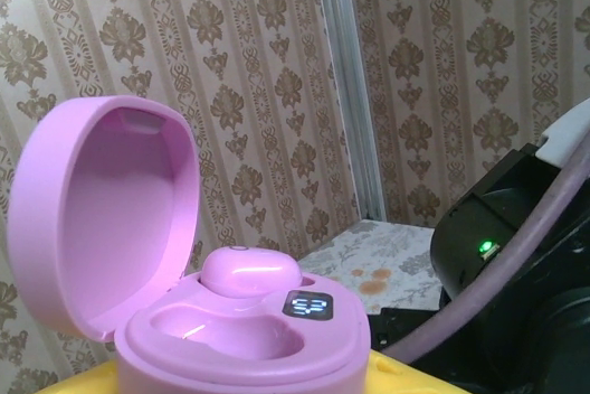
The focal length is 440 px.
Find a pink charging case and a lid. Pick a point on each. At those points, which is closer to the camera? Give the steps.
Pink charging case: at (240, 387), depth: about 5.3 cm
Lid: at (106, 185), depth: about 8.4 cm
Compare the depths: 5.3 < 8.4
Closer to the camera: pink charging case
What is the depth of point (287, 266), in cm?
8.8
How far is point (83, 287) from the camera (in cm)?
7.7
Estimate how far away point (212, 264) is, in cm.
8.7
